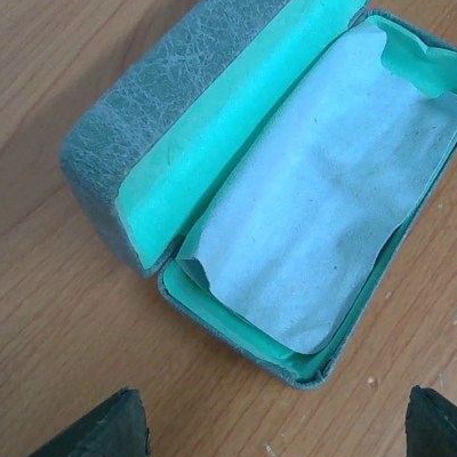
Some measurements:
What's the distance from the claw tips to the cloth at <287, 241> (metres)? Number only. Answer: 0.085
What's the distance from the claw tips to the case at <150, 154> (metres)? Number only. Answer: 0.061
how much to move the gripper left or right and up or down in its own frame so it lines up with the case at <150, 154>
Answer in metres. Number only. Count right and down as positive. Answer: -0.026, -0.051
